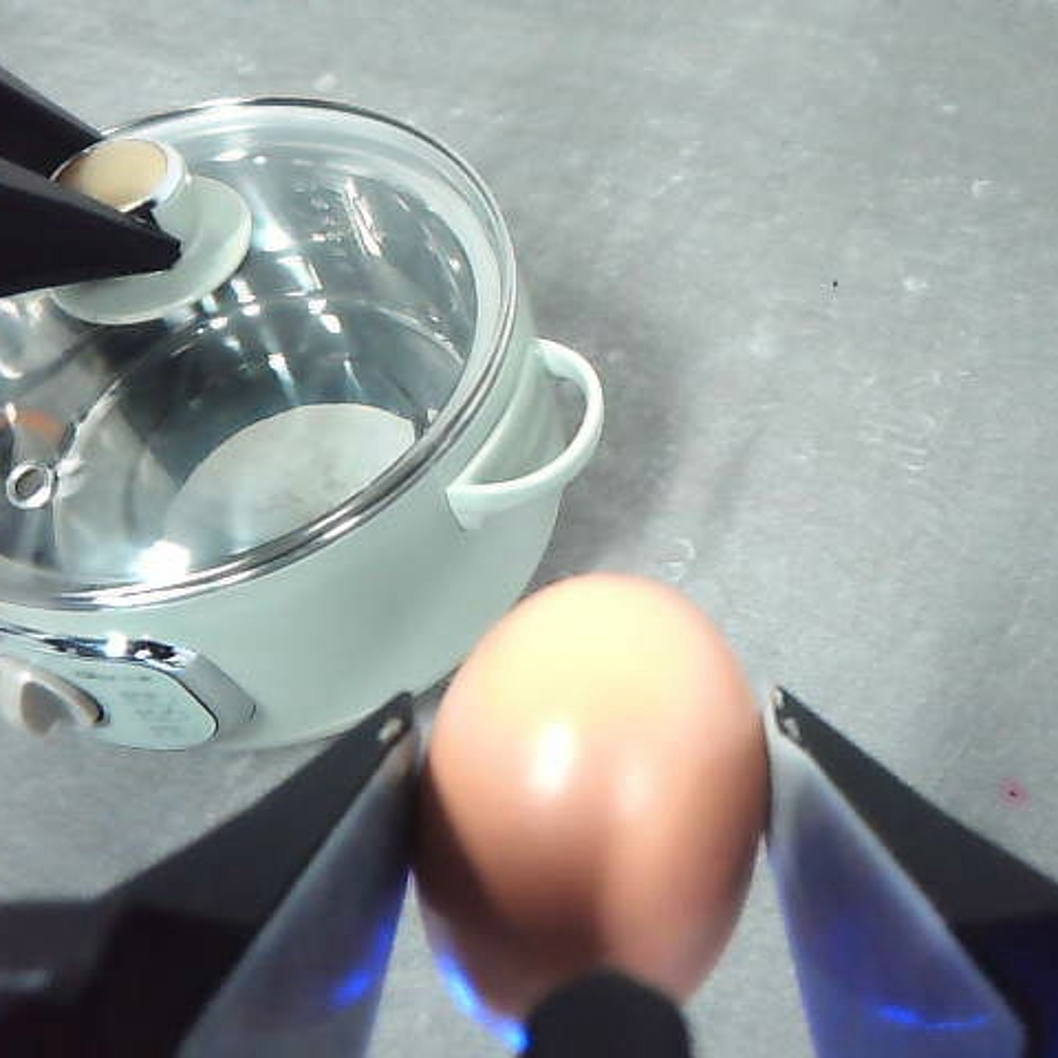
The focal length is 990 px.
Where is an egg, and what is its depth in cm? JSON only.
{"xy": [596, 776], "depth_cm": 10.2}
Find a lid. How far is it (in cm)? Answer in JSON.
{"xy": [67, 461], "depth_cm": 43.2}
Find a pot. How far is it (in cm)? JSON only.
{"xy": [236, 490], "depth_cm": 44.1}
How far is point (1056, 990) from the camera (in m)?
0.064
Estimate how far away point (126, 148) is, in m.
0.316
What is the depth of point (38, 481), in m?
0.406
